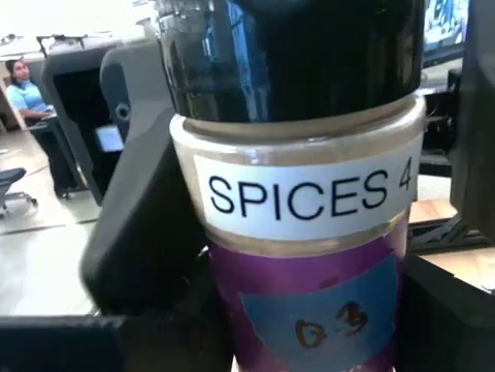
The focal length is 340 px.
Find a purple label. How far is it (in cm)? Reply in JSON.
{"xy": [311, 305], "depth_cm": 6.2}
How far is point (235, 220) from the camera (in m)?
0.057
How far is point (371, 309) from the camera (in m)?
0.065
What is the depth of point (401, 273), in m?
0.072
